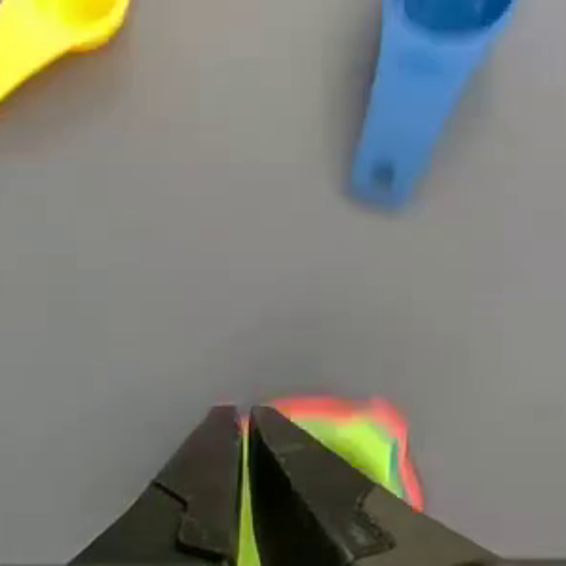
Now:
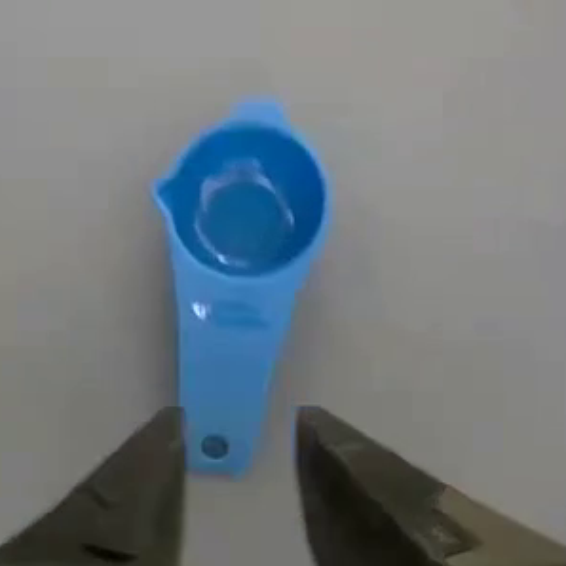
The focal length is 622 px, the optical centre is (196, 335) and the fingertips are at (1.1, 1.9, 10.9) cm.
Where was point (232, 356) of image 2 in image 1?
[416, 97]
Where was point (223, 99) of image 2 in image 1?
out of view
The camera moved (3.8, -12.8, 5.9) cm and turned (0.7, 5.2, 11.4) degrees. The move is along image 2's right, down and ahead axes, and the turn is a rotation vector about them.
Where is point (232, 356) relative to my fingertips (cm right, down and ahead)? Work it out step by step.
In image 1: (416, 97)
Lens distortion: small
Without the rotation = (416, 97) rotated by (-0.7, -5.2, -11.4) degrees = (305, 79)
Shift in y = 79 - 356 = -277 px
Pixels from centre = 79 - 335 = -256 px
Depth = (focal length * move down - pixels from centre * move ahead) / shift = (622 * (-12.8) - (-256) * 5.9) / (-277) = (-7961.6 - (-1510.4)) / (-277) = -6451.2 / (-277) = 23.3 cm
Right of the camera = (x - centre x) * depth / focal length = (232 - 196) * 23.3 / 622 = 1.3 cm
Down from the camera = (y - centre y) * depth / focal length = (356 - 335) * 23.3 / 622 = 0.8 cm
From the fingertips = (right, down, depth) - fingertips = (1.3, 0.8, 23.3) - (1.1, 1.9, 10.9) = (0.2, -1.1, 12.4) cm
Would closing now pinch that exact spot? no
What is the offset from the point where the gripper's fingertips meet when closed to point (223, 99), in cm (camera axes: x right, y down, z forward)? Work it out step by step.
In image 1: out of view, so can't triangulate
Estimated depth: about 26.7 cm
Right of the camera = (x - centre x) * depth / focal length = (223 - 196) * 26.7 / 622 = 1.2 cm
Down from the camera = (y - centre y) * depth / focal length = (99 - 335) * 26.7 / 622 = -10.1 cm
From the fingertips = (right, down, depth) - fingertips = (1.2, -10.1, 26.7) - (1.1, 1.9, 10.9) = (0.1, -12.0, 15.8) cm
Would closing now pinch that exact spot? no
